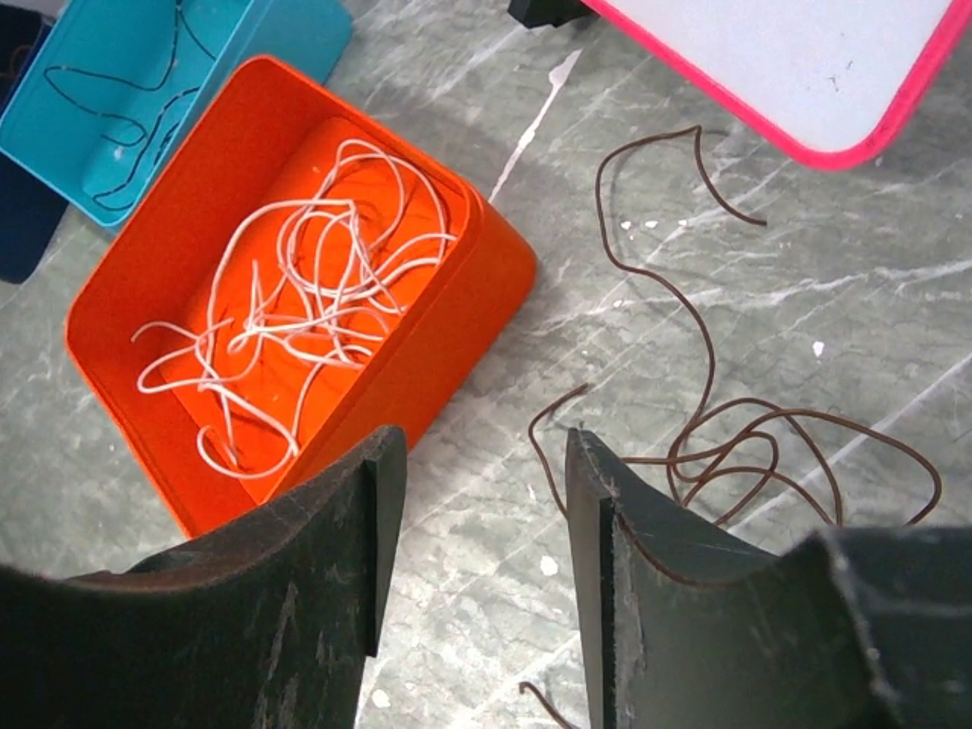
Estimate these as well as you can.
The Euclidean distance from the gripper fingertips to the orange tray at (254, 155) is 282 millimeters.
